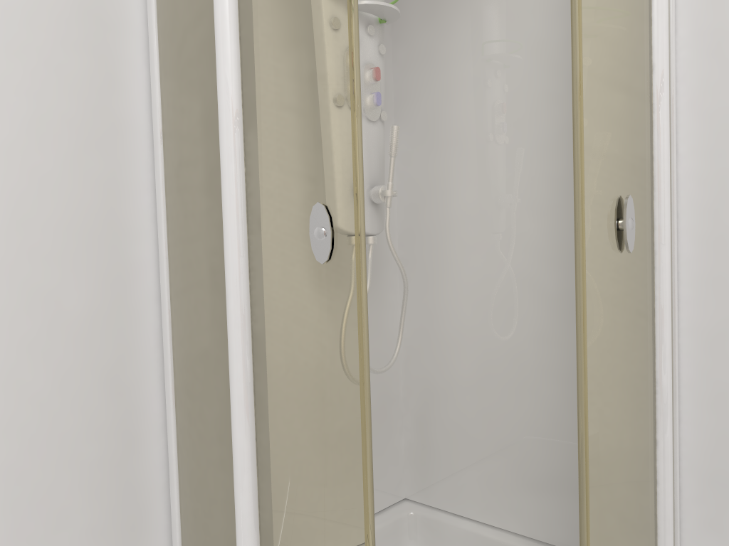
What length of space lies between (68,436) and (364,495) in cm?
65

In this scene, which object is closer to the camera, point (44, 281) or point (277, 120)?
point (277, 120)

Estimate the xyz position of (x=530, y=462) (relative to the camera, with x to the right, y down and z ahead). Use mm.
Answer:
(470, 539, 1794)

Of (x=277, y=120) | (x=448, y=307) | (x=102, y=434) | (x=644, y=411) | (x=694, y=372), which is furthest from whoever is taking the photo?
(x=448, y=307)

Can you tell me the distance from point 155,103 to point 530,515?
1.48 meters

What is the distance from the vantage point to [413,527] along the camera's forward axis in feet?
6.64

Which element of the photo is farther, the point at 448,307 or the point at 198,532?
the point at 448,307

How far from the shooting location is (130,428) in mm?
1419

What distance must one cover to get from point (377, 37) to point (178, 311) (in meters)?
0.91

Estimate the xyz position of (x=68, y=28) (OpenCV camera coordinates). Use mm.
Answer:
(-615, -508, 1312)

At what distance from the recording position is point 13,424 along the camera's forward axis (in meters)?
1.24

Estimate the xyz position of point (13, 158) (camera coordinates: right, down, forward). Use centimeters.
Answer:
(-69, -22, 123)

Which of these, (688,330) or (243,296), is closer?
(243,296)

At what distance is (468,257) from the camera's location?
1.89 m

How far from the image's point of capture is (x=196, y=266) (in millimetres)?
1302

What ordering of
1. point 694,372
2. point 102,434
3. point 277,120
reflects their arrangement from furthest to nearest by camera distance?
point 694,372 > point 102,434 > point 277,120

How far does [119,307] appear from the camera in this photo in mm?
1398

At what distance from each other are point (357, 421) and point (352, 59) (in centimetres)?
64

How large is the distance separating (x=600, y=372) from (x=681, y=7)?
913 mm

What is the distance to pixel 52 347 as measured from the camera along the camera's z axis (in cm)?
129

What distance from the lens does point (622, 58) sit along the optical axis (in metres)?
1.19

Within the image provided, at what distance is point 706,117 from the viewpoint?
145cm

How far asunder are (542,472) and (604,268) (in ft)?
2.71
